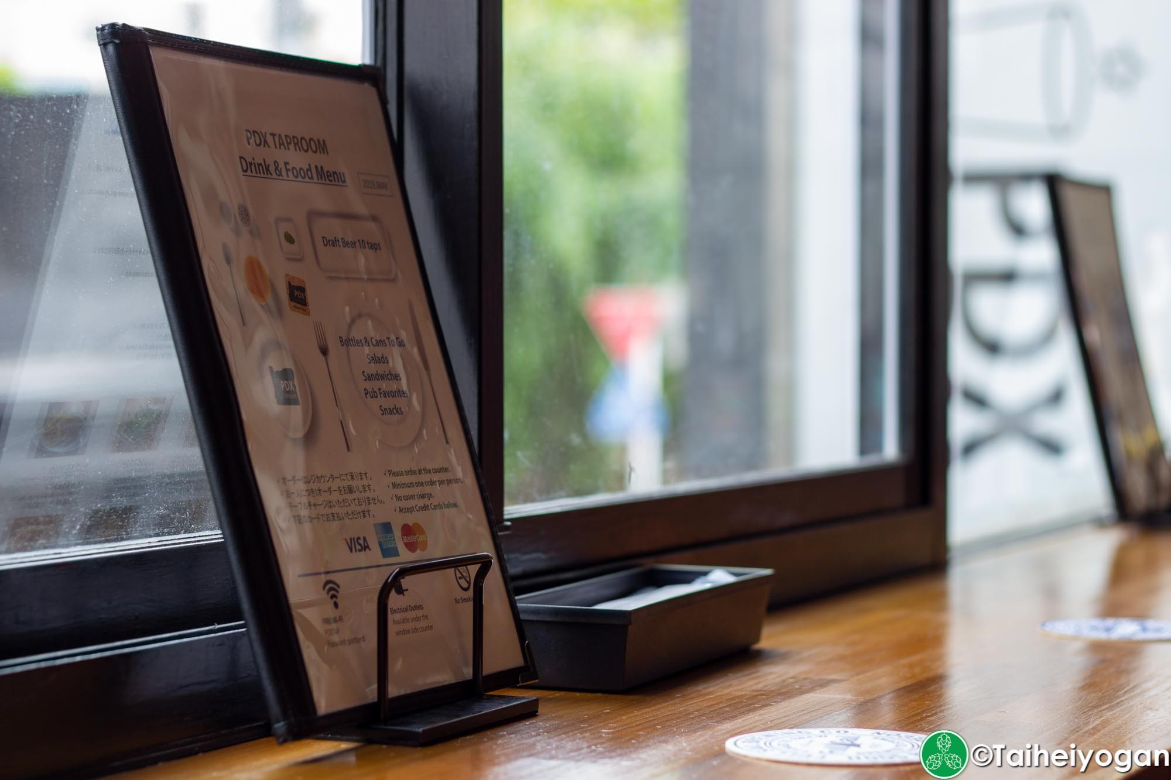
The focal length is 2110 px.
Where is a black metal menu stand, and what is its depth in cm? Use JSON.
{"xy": [444, 712], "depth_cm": 89.7}
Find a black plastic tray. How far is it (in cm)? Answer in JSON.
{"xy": [643, 628], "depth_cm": 99.0}
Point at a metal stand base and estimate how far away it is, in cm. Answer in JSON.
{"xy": [440, 721], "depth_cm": 88.2}
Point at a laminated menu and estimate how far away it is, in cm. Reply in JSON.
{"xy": [309, 371], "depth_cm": 88.2}
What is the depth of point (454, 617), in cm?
90.9
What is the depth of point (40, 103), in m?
0.89
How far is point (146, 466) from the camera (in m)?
0.92
